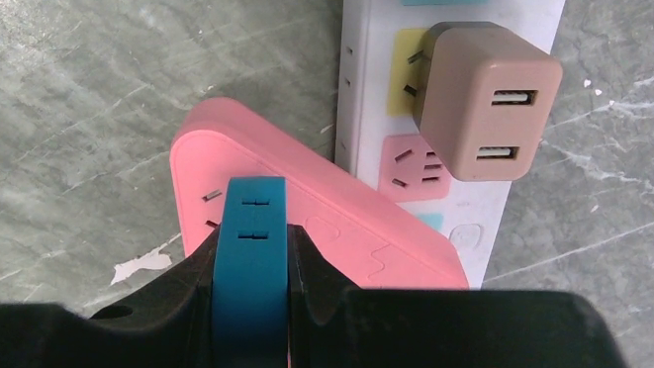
> To grasp the plug at [489, 82], what opening width is needed? Use millimeters. Return JSON.
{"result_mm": 46}
> distance from camera to the plug at [489, 82]? Use millimeters. Return JSON.
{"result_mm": 120}
> What's the spatial distance between the white power strip at [523, 8] and the plug at [489, 82]? Use millimeters. Return JSON.
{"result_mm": 62}
